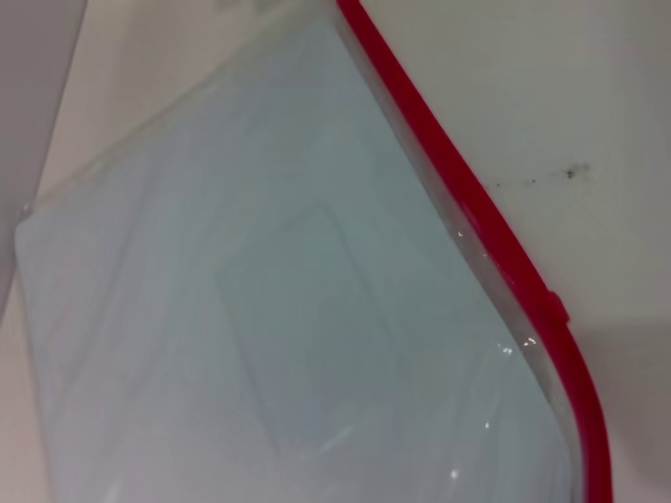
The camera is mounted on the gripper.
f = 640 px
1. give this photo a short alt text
clear zip pouch on a pale surface
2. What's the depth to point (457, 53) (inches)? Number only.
11.1
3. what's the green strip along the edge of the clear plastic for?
the strip is actually red, not green, and it looks like a zip closure for the pouch.
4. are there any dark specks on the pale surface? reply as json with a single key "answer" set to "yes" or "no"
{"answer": "yes"}
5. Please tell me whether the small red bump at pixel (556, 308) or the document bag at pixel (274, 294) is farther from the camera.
document bag
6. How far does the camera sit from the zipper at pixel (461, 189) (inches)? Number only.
10.1
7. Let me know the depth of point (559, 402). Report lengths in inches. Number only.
8.4
